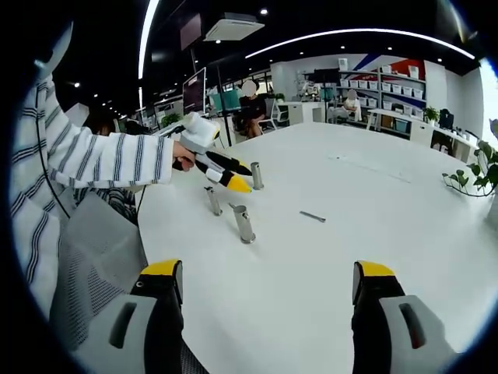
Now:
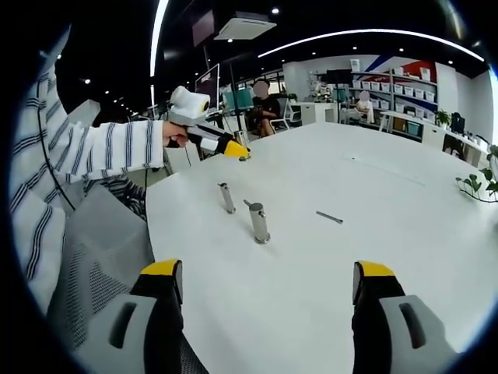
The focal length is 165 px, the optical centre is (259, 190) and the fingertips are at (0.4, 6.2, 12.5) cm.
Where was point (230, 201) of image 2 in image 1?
[217, 204]
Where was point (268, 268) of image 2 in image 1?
[254, 267]
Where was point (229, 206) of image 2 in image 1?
[215, 209]
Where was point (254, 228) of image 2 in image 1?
[240, 229]
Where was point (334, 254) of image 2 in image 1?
[318, 252]
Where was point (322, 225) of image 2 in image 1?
[306, 225]
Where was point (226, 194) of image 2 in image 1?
[212, 197]
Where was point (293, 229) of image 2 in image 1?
[278, 229]
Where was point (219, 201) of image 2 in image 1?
[205, 204]
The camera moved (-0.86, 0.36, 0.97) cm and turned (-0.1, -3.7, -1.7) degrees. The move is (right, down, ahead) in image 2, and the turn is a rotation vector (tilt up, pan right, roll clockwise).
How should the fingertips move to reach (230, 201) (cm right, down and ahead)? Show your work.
Match in image 1: (217, 204)
Lens distortion: small
With the camera's turn undone = (217, 204) rotated by (0.1, 3.7, 1.7) degrees = (228, 202)
Parallax in x = 228 - 230 = -2 px, too small to triangulate
Estimated depth ~ 31.6 cm
Right of the camera ~ -5.7 cm
Down from the camera ~ 2.0 cm
From the fingertips = (right, down, depth) - fingertips = (-5.7, 2.0, 31.6) - (0.4, 6.2, 12.5) = (-6.1, -4.2, 19.1) cm
If I closed now, would that point be between the fingertips? no
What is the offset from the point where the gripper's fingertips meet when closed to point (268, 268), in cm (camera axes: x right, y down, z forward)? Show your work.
Match in image 1: (254, 267)
Lens distortion: small
With the camera's turn undone = (254, 267) rotated by (0.1, 3.7, 1.7) degrees = (262, 267)
Parallax in x = 262 - 268 = -6 px, too small to triangulate
Estimated depth ~ 20.9 cm
Right of the camera ~ 1.1 cm
Down from the camera ~ 10.6 cm
From the fingertips = (right, down, depth) - fingertips = (1.1, 10.6, 20.9) - (0.4, 6.2, 12.5) = (0.7, 4.4, 8.4) cm
If I closed now, would that point be between the fingertips? no
